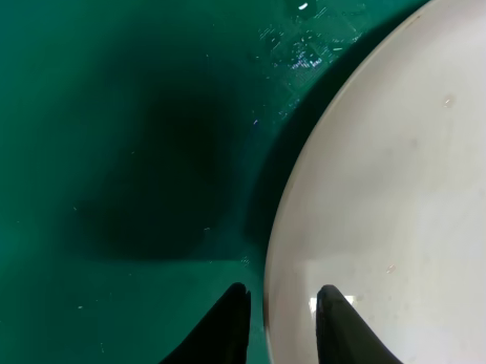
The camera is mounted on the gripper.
Ignoring left-right and up-down, how far ahead of the fingers along the tool axis is the white plate at column 446, row 198? Answer: approximately 0.025 m
Up or down, going by the wrist camera, to point the end effector at the white plate at column 446, row 198? Answer: up
gripper has to go left to reach the white plate at column 446, row 198? Yes or no? Answer: no
